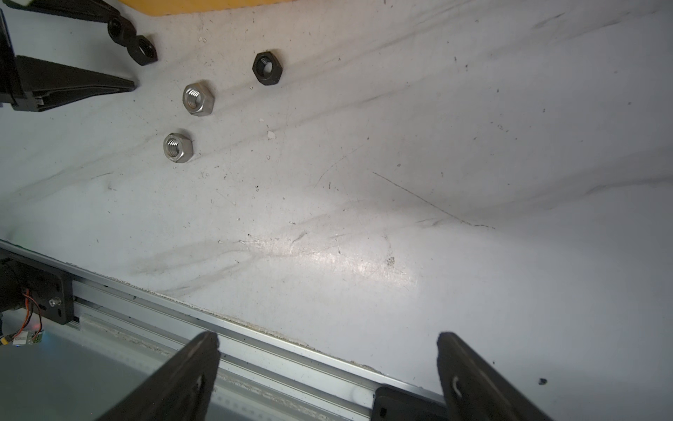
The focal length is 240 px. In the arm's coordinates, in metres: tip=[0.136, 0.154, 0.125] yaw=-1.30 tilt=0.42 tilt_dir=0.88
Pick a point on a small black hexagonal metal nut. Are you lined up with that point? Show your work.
Small black hexagonal metal nut: at (120, 27)
Going straight down, the gripper lands at: (362, 256)
Offset right in the picture ≈ -0.240 m
Offset up in the picture ≈ 0.201 m
Picture right, in the arm's axes = (cos(yaw), sin(yaw)) = (cos(-1.30), sin(-1.30)) = (0.267, -0.964)
Picture up, in the arm's axes = (-sin(yaw), cos(yaw)) = (0.964, 0.267)
Move = offset right × picture right + offset up × picture up = -0.240 × (0.267, -0.964) + 0.201 × (0.964, 0.267) = (0.130, 0.285) m
Goal = tip + move = (0.136, 0.154) + (0.130, 0.285) = (0.266, 0.439) m
Distance to move = √(0.130² + 0.285²) = 0.313 m
Lined up (within 0.02 m)? 0.313 ≥ 0.02, so no
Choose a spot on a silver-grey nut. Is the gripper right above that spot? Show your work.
Silver-grey nut: at (197, 97)
Going straight down, the gripper lands at: (362, 256)
Offset right in the picture ≈ -0.157 m
Offset up in the picture ≈ 0.134 m
Picture right, in the arm's axes = (cos(yaw), sin(yaw)) = (cos(-1.30), sin(-1.30)) = (0.267, -0.964)
Picture up, in the arm's axes = (-sin(yaw), cos(yaw)) = (0.964, 0.267)
Move = offset right × picture right + offset up × picture up = -0.157 × (0.267, -0.964) + 0.134 × (0.964, 0.267) = (0.087, 0.187) m
Goal = tip + move = (0.136, 0.154) + (0.087, 0.187) = (0.223, 0.341) m
Distance to move = √(0.087² + 0.187²) = 0.206 m
Lined up (within 0.02 m)? 0.206 ≥ 0.02, so no
